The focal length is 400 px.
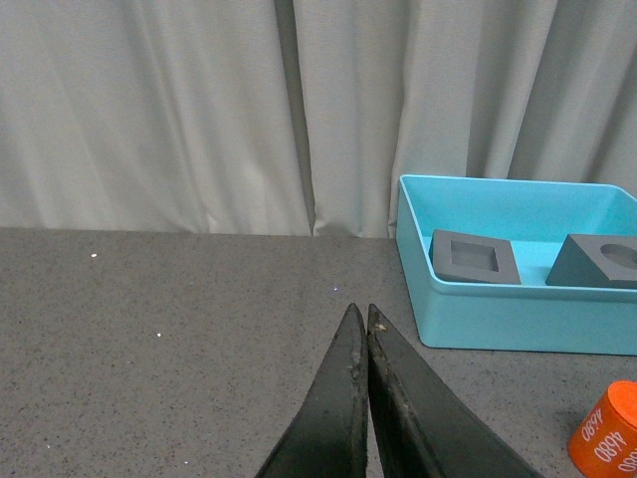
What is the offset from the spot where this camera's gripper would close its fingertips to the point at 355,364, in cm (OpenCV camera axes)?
(-0.3, 0.4, -2.6)

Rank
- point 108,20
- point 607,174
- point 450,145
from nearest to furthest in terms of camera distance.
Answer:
point 108,20 < point 450,145 < point 607,174

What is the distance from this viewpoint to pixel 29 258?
56.3cm

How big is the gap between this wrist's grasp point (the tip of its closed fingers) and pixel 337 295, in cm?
41.7

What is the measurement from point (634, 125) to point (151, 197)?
706 mm

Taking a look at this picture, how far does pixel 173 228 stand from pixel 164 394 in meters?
0.304

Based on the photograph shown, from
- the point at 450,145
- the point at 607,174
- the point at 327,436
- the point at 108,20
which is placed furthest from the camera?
the point at 607,174

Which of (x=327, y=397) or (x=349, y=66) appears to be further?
(x=349, y=66)

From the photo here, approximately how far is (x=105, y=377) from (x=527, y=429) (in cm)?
41.4

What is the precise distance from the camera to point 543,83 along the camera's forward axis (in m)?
0.524

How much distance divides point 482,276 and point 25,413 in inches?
18.23

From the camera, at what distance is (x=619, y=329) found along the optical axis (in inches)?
15.97

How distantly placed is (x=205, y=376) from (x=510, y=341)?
32.5cm

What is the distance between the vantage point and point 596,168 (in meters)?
0.619

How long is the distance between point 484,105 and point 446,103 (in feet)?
0.218

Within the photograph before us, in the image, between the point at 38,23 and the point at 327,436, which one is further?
the point at 38,23

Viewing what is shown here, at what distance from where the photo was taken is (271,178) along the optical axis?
57.9 centimetres

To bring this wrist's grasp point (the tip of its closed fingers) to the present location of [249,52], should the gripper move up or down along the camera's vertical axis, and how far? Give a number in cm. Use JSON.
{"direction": "up", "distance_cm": 25.0}

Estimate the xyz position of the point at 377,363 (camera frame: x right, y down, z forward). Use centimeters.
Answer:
(1.2, 2.5, 8.2)

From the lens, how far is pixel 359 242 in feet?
2.033

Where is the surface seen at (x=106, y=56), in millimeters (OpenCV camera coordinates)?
(-257, -229, 478)

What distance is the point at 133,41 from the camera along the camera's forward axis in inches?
18.85

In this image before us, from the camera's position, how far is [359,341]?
83 millimetres

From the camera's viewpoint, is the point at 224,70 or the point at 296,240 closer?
the point at 224,70

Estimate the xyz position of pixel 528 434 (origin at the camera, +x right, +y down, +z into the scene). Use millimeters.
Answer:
(193, 174, 361)

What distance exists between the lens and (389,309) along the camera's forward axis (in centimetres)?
49.7

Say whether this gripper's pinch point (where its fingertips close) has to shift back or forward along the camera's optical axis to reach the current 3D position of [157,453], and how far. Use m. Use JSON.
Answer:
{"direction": "forward", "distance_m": 0.237}
